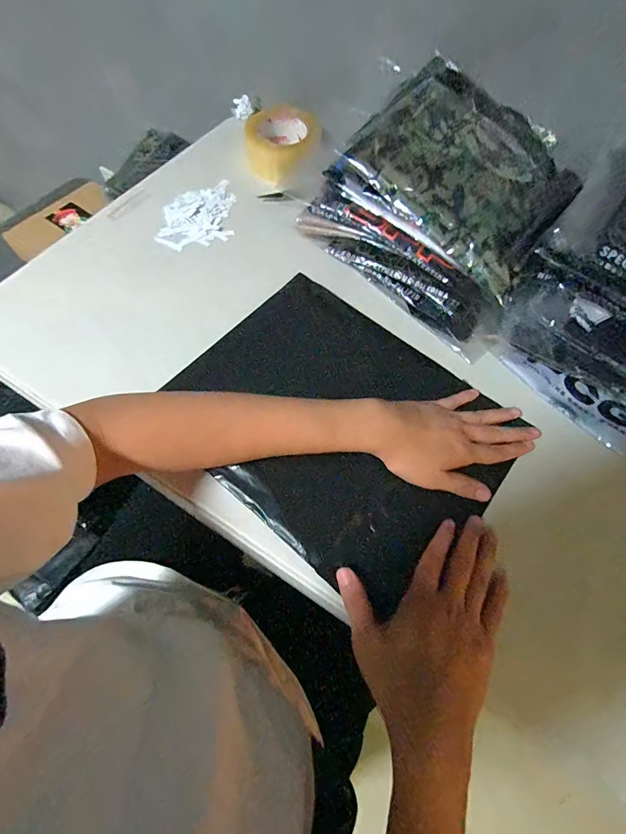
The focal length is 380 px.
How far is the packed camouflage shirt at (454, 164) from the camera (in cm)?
44.9
